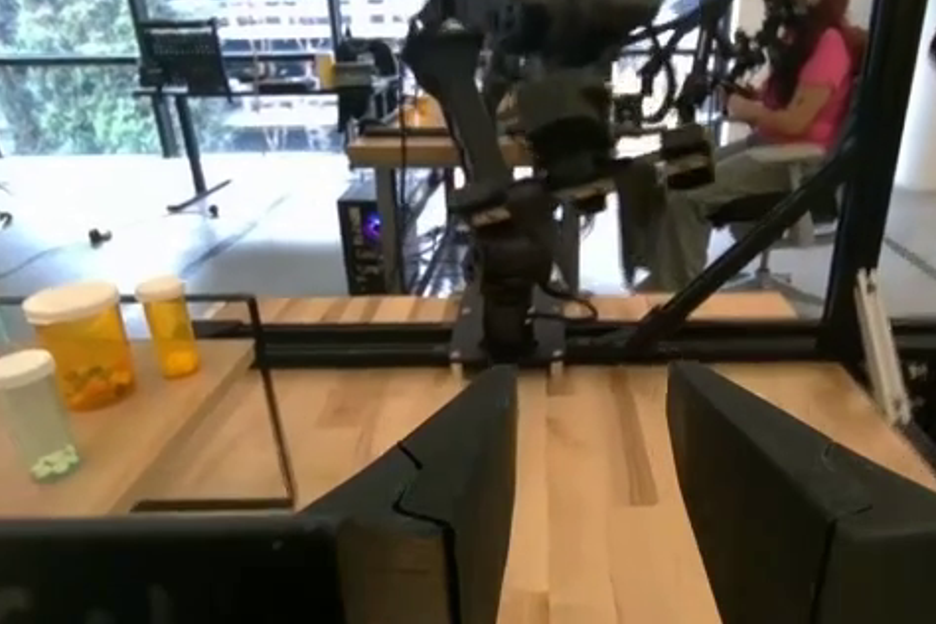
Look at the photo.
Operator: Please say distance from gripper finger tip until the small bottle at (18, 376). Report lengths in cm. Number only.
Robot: 30.5
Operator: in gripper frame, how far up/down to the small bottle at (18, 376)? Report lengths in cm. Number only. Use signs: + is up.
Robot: -8.5
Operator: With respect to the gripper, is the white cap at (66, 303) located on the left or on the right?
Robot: left
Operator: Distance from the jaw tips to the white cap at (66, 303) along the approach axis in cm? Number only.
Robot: 22.9
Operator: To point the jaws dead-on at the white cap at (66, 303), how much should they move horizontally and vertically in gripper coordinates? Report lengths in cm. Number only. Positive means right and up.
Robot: -27.0, -7.7
